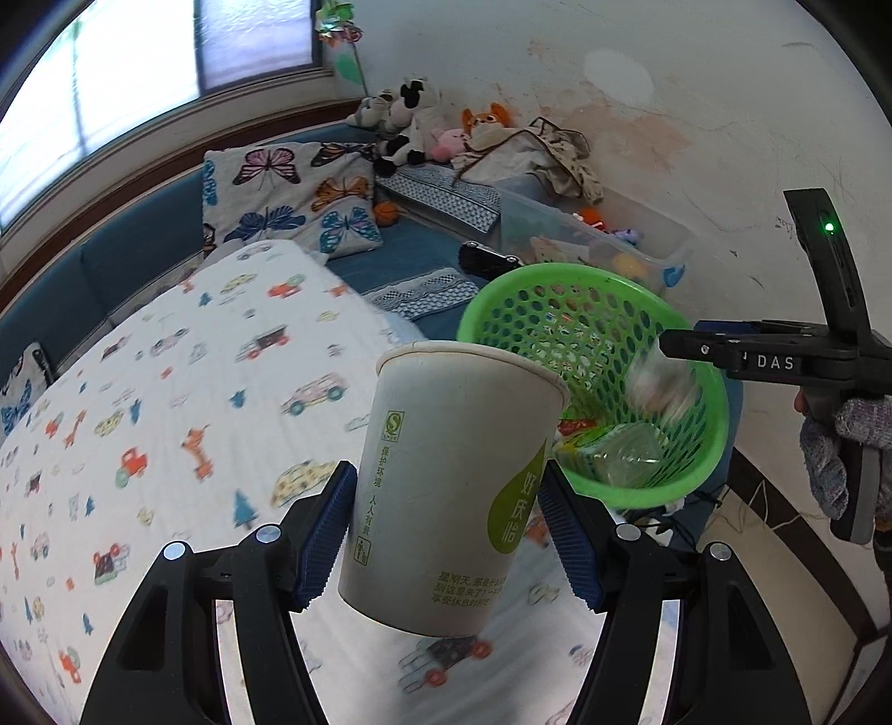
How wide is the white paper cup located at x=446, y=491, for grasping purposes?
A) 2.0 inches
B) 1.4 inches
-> A
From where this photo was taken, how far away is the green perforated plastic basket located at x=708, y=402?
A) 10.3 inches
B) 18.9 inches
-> A
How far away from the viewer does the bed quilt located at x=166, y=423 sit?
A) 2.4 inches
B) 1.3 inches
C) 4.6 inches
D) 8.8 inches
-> D
